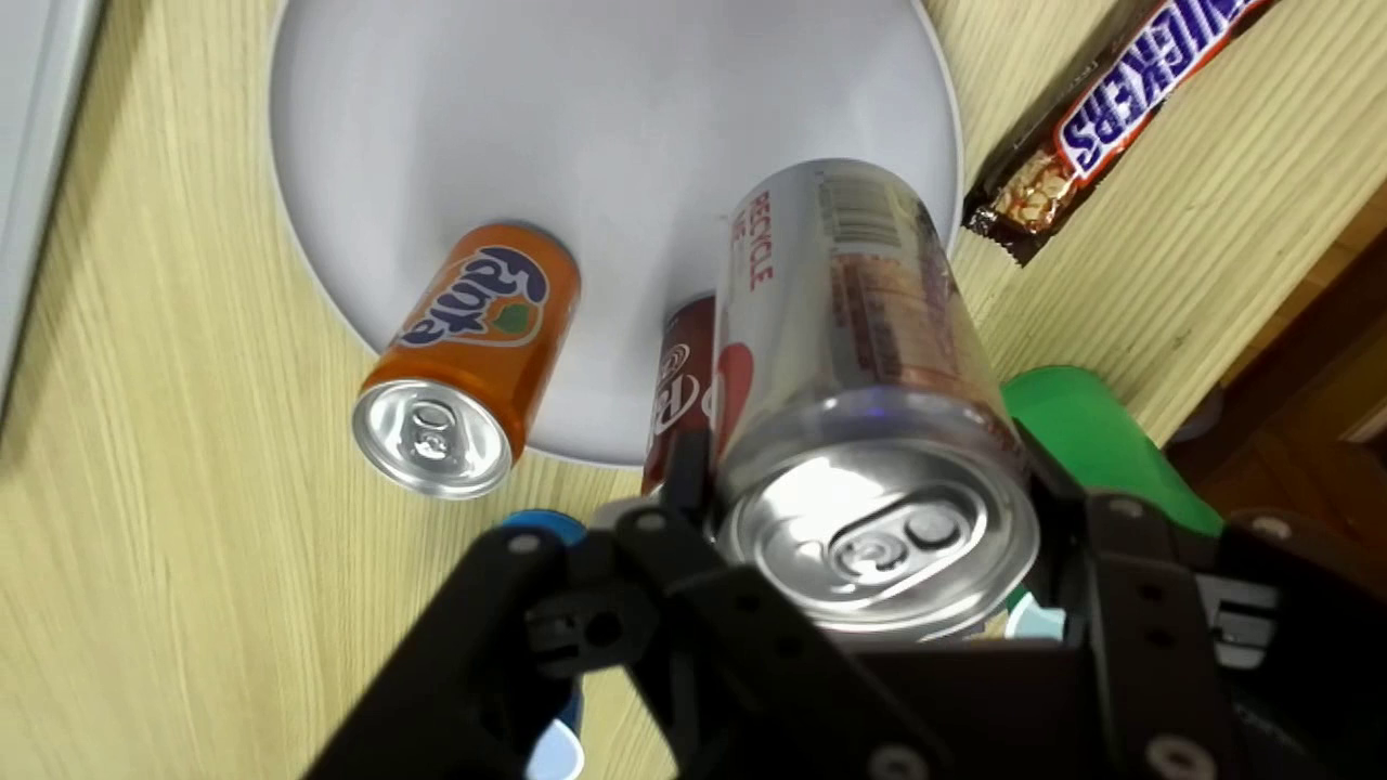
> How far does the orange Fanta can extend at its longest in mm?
~115 mm.
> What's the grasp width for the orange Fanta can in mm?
~54 mm.
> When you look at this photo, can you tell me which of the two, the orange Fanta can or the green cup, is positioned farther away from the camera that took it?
The green cup.
